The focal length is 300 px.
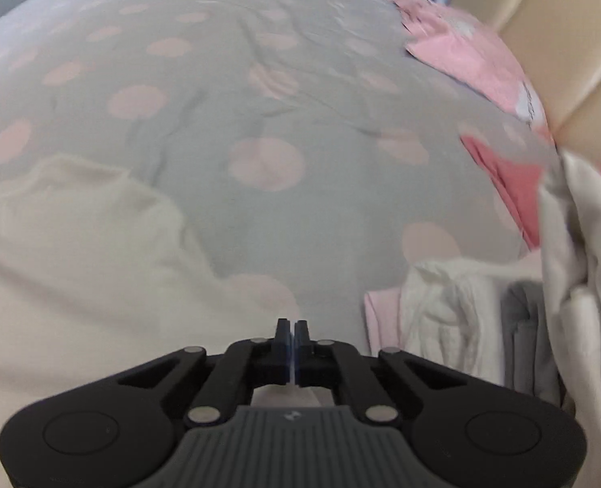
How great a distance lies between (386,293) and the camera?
0.206 meters

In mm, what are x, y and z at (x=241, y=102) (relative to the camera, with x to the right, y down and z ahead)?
(-68, -165, 319)

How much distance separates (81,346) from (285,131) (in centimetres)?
27.7

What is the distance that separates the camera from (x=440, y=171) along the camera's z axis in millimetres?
336

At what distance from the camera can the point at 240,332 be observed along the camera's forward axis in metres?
0.202

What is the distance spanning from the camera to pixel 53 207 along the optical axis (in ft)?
0.685

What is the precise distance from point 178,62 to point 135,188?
0.233 m

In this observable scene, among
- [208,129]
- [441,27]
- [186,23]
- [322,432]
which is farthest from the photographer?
[441,27]

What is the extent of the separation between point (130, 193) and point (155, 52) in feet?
0.922

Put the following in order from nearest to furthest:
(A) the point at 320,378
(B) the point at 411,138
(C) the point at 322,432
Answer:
(C) the point at 322,432, (A) the point at 320,378, (B) the point at 411,138

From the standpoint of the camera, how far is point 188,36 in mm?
388

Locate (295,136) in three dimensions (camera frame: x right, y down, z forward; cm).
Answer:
(-0.5, -11.3, 30.7)

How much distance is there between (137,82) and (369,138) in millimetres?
302

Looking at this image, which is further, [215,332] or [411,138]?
[411,138]

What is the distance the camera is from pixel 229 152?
27.7 cm

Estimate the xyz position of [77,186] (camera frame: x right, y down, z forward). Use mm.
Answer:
(-209, -57, 225)

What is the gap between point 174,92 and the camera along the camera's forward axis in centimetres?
30.9

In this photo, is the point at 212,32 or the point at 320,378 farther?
the point at 212,32

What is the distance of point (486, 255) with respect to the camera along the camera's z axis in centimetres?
28.9

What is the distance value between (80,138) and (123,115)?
0.184 feet

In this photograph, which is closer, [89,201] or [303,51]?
[89,201]

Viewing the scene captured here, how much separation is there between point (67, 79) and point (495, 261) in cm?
61.9

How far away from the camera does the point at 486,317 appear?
0.120m
